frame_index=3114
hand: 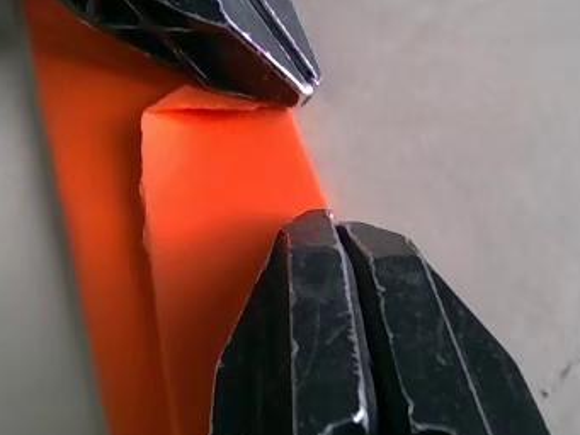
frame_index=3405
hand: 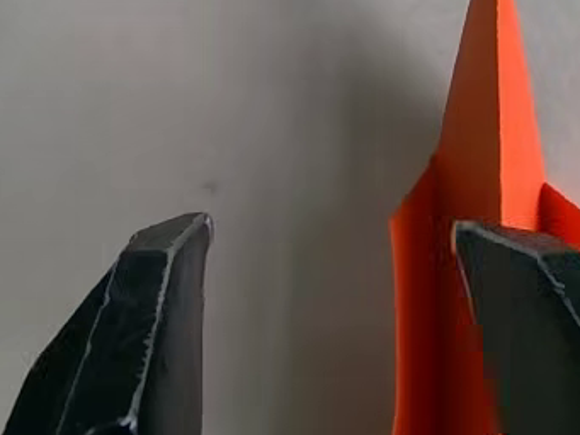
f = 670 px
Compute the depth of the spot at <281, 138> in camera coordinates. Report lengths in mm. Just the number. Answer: 174
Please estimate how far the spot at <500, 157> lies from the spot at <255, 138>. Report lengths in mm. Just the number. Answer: 68
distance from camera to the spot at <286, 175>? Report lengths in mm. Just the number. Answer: 170
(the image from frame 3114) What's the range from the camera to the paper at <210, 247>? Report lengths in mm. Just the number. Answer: 106
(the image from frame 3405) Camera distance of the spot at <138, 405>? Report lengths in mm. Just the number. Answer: 62
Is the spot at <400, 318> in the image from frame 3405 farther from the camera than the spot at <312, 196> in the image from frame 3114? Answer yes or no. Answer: Yes.
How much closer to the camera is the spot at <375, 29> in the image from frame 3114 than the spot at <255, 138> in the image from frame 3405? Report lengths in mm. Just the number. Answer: 48
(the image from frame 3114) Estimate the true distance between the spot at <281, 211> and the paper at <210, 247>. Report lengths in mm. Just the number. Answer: 13
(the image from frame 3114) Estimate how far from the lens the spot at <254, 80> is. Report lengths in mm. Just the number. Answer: 112
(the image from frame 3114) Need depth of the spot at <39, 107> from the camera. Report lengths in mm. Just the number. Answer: 123
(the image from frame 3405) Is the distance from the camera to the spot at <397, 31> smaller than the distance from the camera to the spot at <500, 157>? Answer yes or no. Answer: No.
